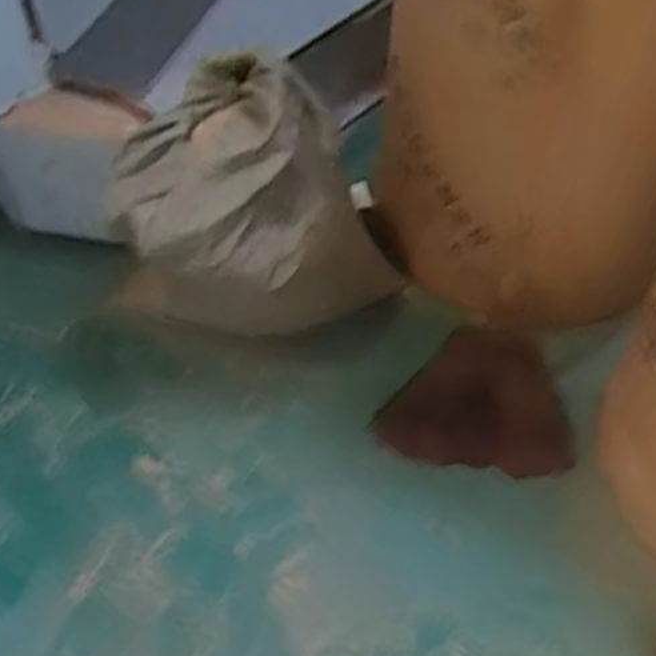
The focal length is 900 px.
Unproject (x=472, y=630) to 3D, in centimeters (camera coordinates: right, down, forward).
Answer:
(23.0, 48.0, 144.2)

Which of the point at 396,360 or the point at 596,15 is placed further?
the point at 396,360

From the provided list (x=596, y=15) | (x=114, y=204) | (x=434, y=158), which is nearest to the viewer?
(x=596, y=15)

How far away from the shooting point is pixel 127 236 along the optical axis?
1.477 m

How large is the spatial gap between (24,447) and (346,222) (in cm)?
69.7

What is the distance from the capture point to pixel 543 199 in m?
1.519

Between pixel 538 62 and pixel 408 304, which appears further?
pixel 408 304

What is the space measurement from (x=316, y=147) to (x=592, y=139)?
0.453 metres

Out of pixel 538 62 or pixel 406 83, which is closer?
pixel 538 62

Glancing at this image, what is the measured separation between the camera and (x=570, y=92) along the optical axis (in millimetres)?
1360

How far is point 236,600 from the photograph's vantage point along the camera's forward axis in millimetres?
1447

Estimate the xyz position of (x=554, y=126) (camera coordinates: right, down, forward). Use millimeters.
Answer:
(354, -317, 1414)

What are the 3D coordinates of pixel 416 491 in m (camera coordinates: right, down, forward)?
(0.156, 0.289, 1.596)

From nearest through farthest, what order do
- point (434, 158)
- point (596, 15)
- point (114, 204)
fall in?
point (596, 15)
point (114, 204)
point (434, 158)

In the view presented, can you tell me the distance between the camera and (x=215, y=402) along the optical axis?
1624 millimetres

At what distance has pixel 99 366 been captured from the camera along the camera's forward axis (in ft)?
5.384

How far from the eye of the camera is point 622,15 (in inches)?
49.46

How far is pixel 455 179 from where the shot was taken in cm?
162.5

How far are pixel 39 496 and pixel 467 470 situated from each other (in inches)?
29.35

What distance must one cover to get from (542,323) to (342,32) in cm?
74.3

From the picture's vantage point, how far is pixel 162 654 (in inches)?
54.08

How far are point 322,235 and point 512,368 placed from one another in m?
0.415

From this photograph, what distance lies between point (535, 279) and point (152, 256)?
2.147 feet
